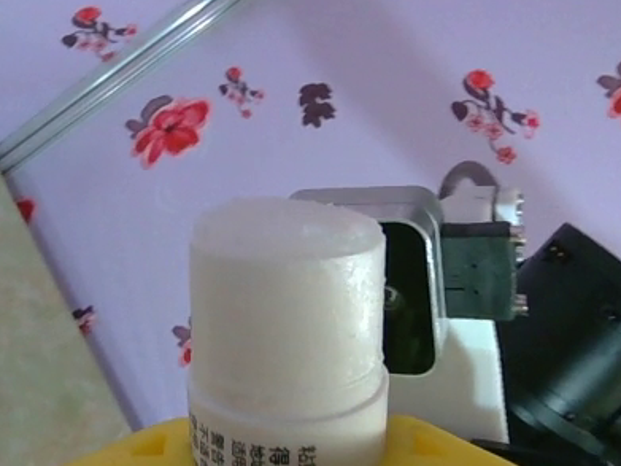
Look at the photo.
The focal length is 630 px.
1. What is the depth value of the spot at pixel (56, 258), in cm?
About 81.5 cm.
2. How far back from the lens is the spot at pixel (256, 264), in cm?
About 6.4 cm.
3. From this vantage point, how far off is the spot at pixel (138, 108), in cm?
About 81.1 cm.
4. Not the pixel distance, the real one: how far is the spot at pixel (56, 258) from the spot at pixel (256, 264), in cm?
About 82.2 cm.
